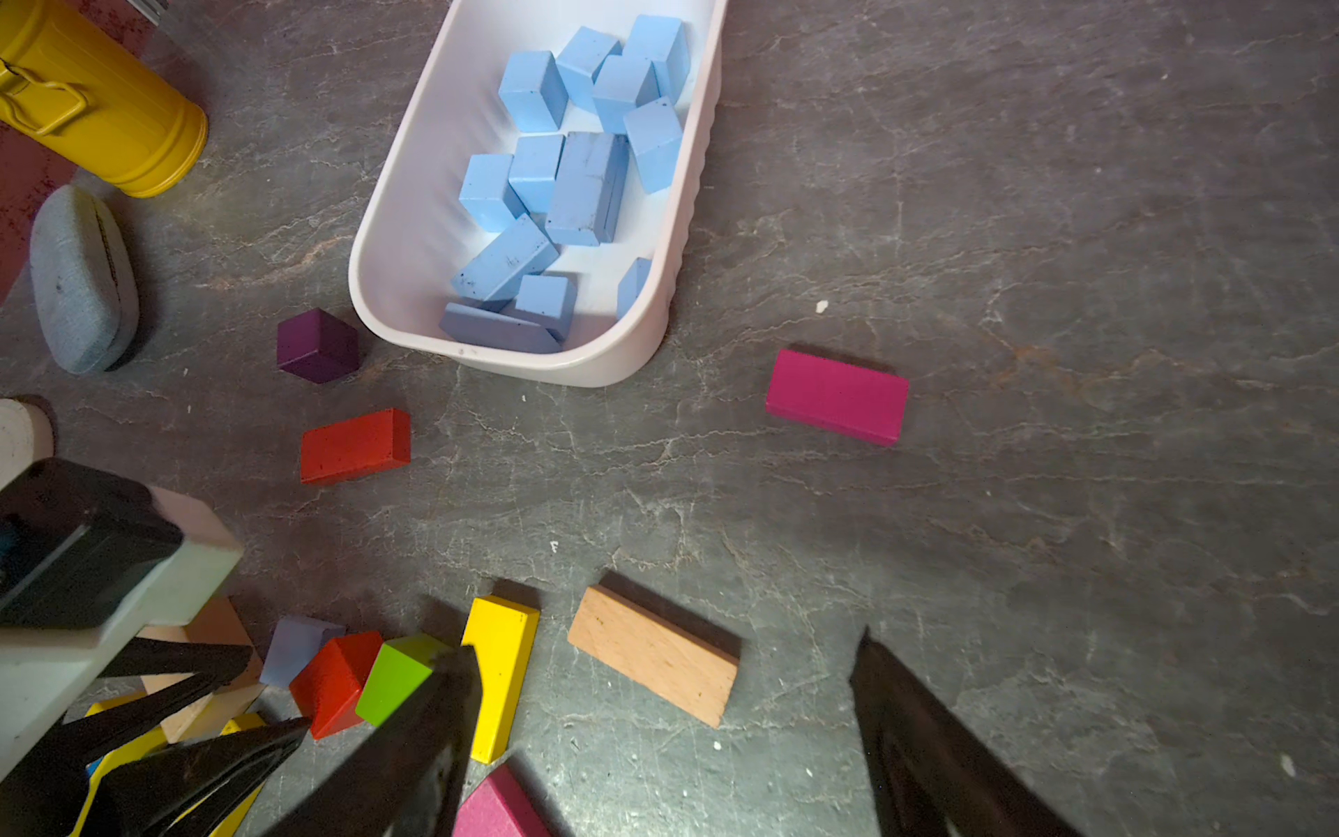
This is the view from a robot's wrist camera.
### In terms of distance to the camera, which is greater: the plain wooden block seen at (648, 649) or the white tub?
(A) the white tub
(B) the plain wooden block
(A)

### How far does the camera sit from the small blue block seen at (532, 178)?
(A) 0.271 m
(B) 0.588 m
(A)

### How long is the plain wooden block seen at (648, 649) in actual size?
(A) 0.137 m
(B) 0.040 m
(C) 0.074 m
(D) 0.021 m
(C)

